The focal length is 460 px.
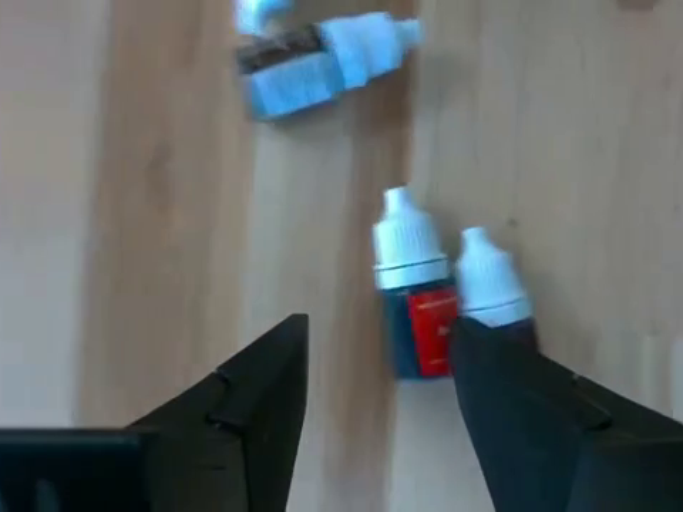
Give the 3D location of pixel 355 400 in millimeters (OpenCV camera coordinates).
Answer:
(4, 42, 132)

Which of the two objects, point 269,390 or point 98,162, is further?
point 98,162

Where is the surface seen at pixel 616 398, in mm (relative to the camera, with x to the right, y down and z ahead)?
(41, 21, 68)

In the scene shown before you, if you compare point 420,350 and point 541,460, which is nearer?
point 541,460

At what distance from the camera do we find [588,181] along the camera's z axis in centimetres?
13.3

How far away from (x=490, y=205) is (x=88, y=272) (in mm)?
117

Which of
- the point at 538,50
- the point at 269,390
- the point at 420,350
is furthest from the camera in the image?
the point at 538,50

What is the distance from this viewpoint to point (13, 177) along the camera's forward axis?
0.132 m

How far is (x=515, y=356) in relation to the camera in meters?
0.084

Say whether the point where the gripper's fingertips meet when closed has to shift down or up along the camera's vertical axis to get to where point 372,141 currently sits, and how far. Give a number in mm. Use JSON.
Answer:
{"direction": "up", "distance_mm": 53}

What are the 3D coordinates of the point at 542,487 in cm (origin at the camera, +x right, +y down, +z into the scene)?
(3.1, 3.5, 6.9)

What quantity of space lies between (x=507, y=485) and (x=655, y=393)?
81 millimetres

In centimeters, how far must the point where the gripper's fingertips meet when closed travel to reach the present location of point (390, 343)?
2.3

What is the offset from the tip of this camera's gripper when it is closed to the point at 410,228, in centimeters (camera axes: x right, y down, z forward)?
(0.7, -2.7, 1.0)

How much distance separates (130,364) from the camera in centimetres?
13.2

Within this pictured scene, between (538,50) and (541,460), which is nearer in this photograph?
(541,460)

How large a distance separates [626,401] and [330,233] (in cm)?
8.4

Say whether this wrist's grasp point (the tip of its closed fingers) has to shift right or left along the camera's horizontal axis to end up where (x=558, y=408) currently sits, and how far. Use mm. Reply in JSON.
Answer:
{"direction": "right", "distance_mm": 20}

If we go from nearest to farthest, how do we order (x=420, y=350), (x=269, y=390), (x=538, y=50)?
(x=269, y=390) < (x=420, y=350) < (x=538, y=50)

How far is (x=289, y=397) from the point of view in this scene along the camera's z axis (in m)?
0.080

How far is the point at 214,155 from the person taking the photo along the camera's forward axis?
133mm

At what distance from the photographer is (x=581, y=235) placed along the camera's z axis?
133 millimetres

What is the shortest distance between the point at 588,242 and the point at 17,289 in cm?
16.5

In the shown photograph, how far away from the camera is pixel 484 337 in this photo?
0.093 m

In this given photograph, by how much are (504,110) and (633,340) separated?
7.7cm

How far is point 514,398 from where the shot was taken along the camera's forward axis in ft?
0.251

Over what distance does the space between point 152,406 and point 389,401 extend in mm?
68
